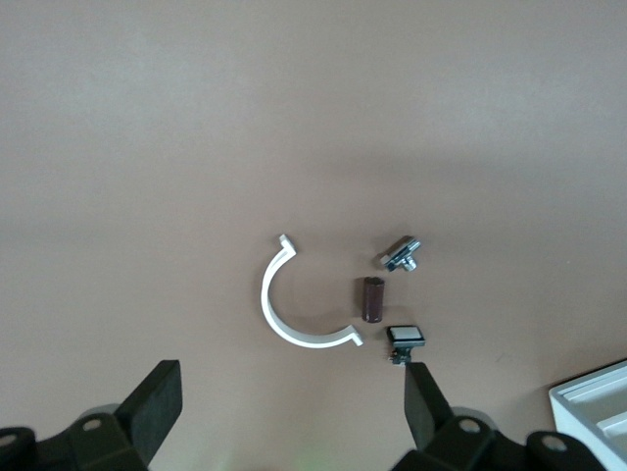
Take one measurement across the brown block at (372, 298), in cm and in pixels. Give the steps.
Physical span ≈ 6.6 cm
Endpoints: (371, 323), (373, 277)
Apparent span = √((373 − 371)² + (323 − 277)²) = 46 px
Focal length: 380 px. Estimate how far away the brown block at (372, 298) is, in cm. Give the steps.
Depth = focal length × physical span / apparent span = 380 × 6.6 / 46 = 54.5 cm
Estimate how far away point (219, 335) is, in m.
0.559
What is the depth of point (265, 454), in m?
0.631
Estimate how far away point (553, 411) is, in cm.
66.3
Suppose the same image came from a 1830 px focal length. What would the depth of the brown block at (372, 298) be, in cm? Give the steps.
Depth = focal length × physical span / apparent span = 1830 × 6.6 / 46 = 262.6 cm
